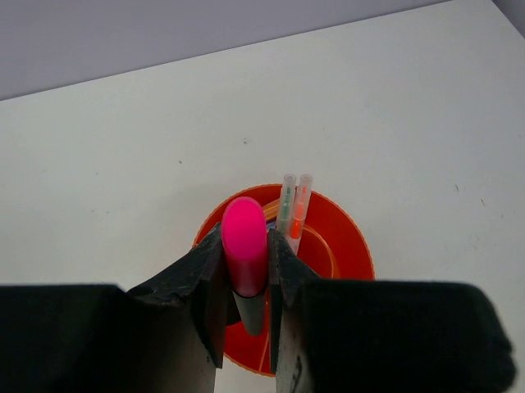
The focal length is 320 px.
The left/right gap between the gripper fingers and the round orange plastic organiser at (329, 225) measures 0.06 meters right.
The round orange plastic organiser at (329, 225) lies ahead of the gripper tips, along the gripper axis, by 0.08 meters.
